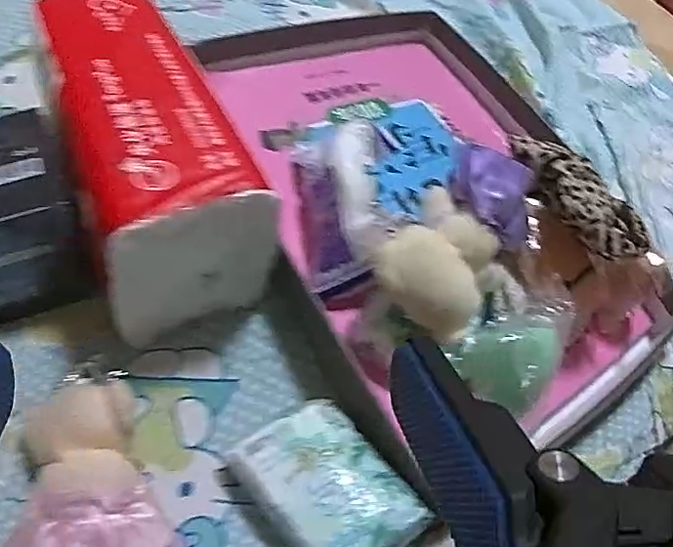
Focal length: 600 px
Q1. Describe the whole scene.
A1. A shallow box with a dark rim and pink inside holds a cream plush toy, wrapped items and a leopard-print piece. Around it on a light blue cartoon-print sheet are a large red and white tissue pack, a small pale green packet, a plush toy in a pink dress and a black item. A black and blue gripper comes in from the lower right.

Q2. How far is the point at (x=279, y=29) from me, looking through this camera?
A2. 379 mm

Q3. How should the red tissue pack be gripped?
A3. Gently, around its sides, without crushing it.

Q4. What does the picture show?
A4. A robot gripper reaches toward a pink-bottomed box of small toys and packets, with a red tissue pack and other items around it on a patterned sheet.

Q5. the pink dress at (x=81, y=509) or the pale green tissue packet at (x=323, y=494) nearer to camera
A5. the pink dress

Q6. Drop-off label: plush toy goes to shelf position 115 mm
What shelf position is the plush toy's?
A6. The plush toy's shelf position is 115 mm.

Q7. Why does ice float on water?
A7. Ice floats because it is less dense than liquid water.

